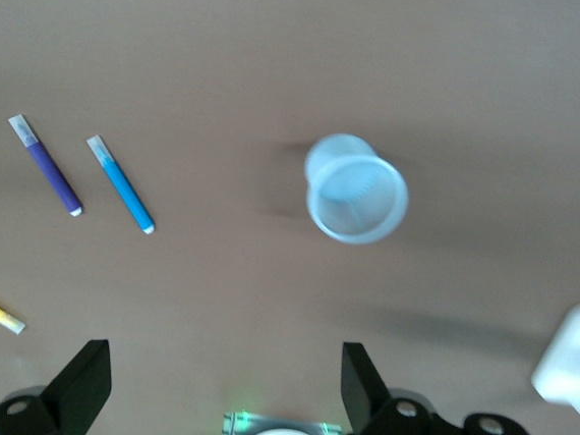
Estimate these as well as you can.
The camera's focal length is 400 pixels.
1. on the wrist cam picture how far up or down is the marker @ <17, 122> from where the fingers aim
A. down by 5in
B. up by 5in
B
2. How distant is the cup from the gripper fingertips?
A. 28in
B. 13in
B
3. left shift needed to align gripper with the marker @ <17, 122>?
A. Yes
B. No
A
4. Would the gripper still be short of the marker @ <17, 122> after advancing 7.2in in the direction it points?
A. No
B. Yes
B
